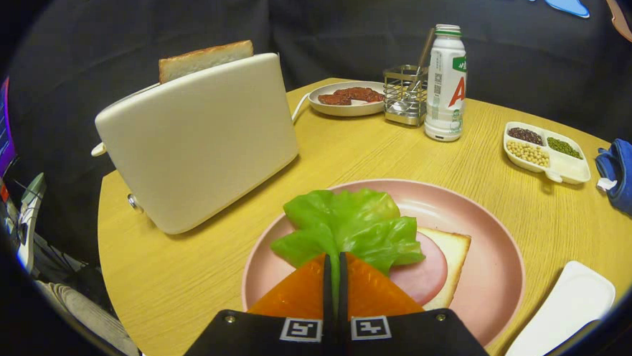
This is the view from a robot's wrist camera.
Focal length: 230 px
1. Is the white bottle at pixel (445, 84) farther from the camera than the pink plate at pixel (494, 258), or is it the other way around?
the white bottle
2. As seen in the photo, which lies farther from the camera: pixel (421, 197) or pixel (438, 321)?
pixel (421, 197)
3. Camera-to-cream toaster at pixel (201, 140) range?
22.1 cm
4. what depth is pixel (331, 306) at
8.7 cm
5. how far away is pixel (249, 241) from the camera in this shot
23.6 cm
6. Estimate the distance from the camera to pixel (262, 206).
28.5 cm
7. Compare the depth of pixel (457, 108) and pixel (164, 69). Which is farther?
pixel (457, 108)
